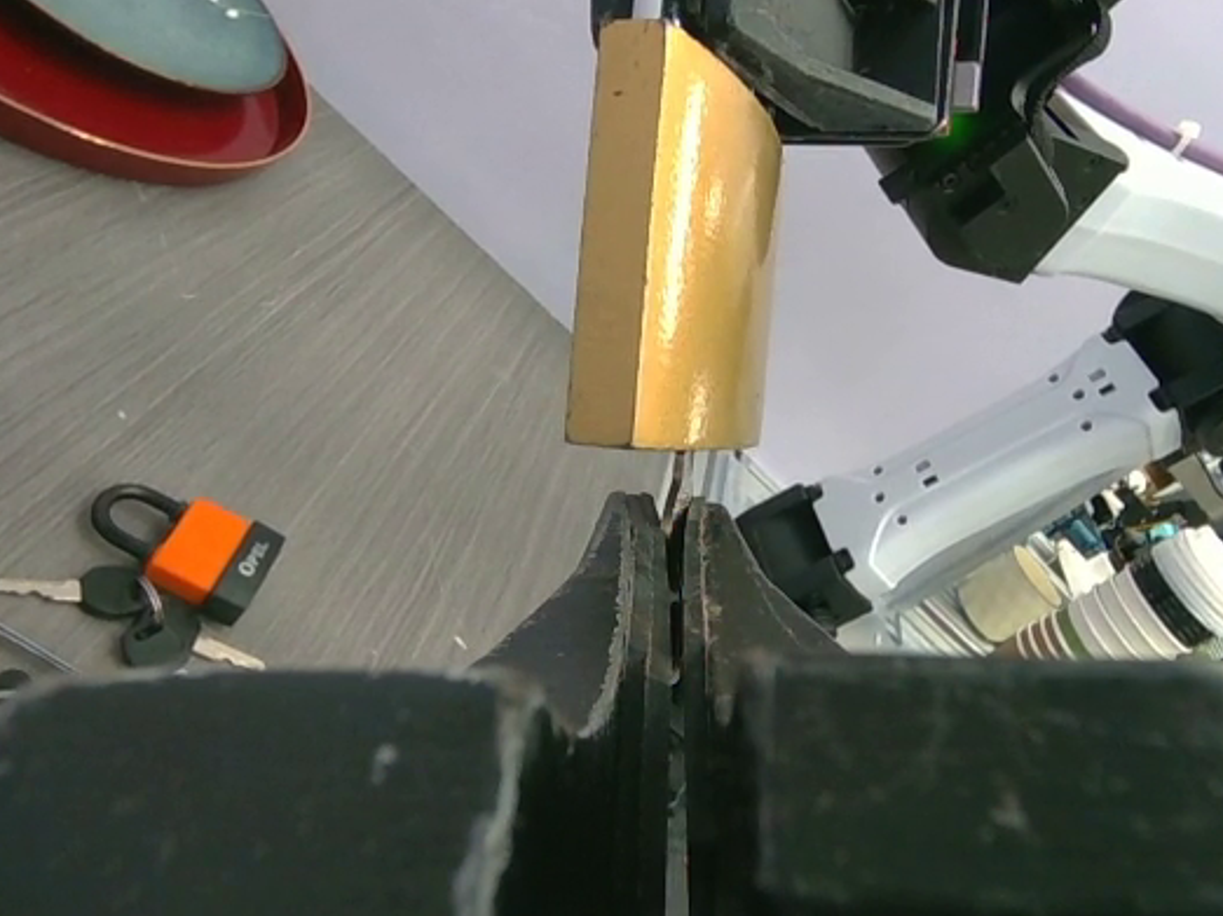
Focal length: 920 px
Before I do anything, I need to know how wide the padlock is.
3.8 cm
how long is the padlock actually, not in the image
7.3 cm
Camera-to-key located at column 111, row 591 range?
35.4 cm
